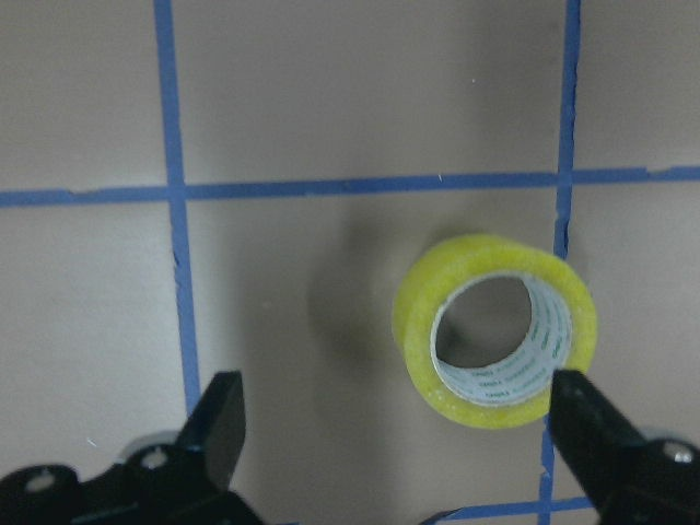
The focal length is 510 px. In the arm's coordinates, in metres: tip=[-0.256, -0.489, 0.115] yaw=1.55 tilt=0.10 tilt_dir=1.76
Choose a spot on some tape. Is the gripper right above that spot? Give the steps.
Tape: at (504, 394)
Where the gripper would land: (355, 273)
Error right in the picture ≈ 0.086 m
Error up in the picture ≈ -0.070 m
Picture right, in the arm's axes = (cos(yaw), sin(yaw)) = (cos(1.55), sin(1.55)) = (0.021, 1.000)
Picture up, in the arm's axes = (-sin(yaw), cos(yaw)) = (-1.000, 0.021)
Move = error right × picture right + error up × picture up = 0.086 × (0.021, 1.000) + (-0.070) × (-1.000, 0.021) = (0.072, 0.085) m
Goal = tip + move = (-0.256, -0.489) + (0.072, 0.085) = (-0.184, -0.404) m
Distance to move = √(0.072² + 0.085²) = 0.111 m
Lined up (within 0.02 m)? 0.111 ≥ 0.02, so no
